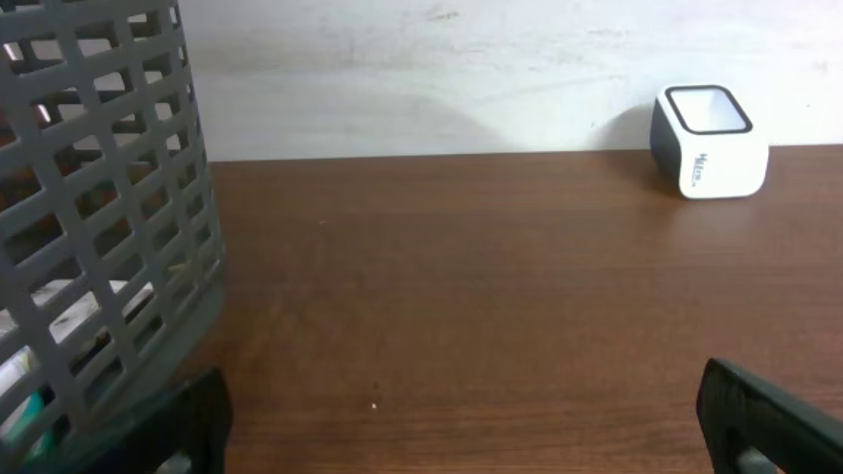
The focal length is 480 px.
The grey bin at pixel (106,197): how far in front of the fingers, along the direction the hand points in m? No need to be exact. Around 0.15 m
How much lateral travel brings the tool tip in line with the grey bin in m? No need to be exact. Left: 0.19 m
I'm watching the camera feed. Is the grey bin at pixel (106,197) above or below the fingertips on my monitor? Above
